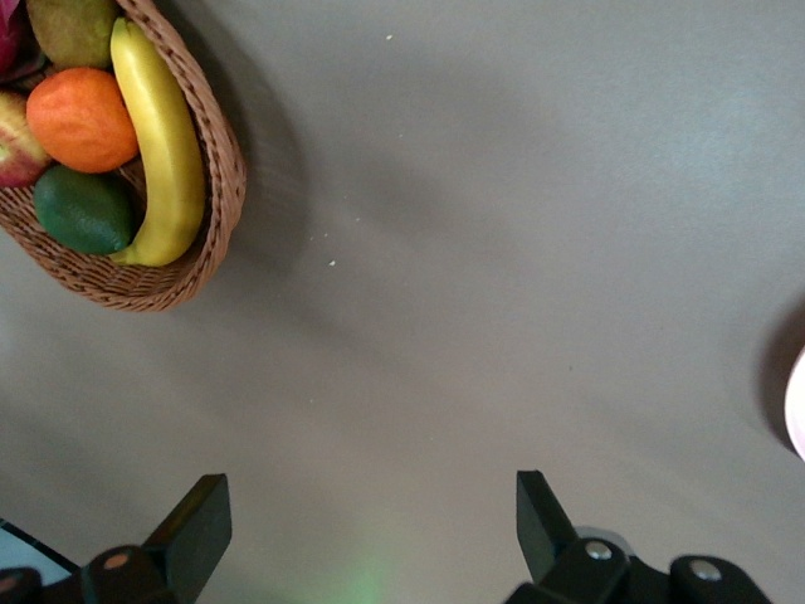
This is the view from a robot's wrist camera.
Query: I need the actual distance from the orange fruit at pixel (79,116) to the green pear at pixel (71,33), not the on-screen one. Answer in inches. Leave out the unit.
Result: 2.3
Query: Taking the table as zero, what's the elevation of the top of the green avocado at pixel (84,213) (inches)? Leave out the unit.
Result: 2.9
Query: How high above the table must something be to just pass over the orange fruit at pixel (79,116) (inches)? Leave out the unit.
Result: 3.2
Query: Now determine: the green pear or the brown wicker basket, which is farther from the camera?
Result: brown wicker basket
